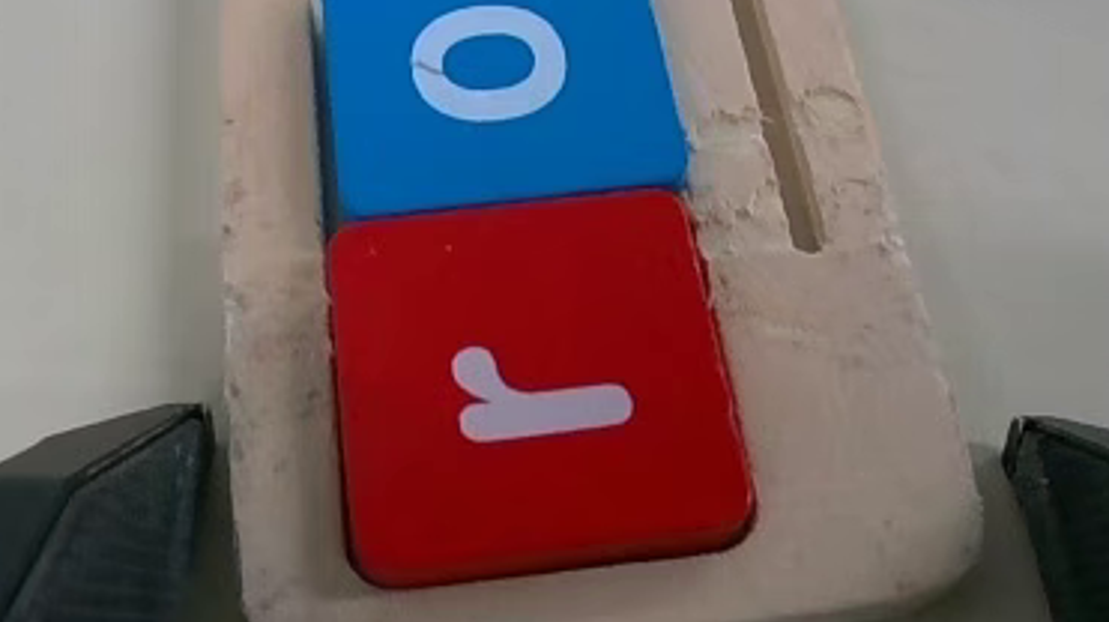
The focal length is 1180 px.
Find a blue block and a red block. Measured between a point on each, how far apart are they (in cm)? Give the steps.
Blue block: pixel (491, 61), depth ≈ 10.2 cm
Red block: pixel (533, 375), depth ≈ 9.0 cm
Offset across the image ≈ 2.8 cm
Depth offset = 10.2 - 9.0 = 1.2 cm
Straight-line distance = √(offset across the image² + depth offset²) = √(2.8² + 1.2²) = 3.0 cm
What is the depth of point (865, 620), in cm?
9.0
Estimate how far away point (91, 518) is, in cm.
7.6
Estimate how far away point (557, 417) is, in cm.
8.9
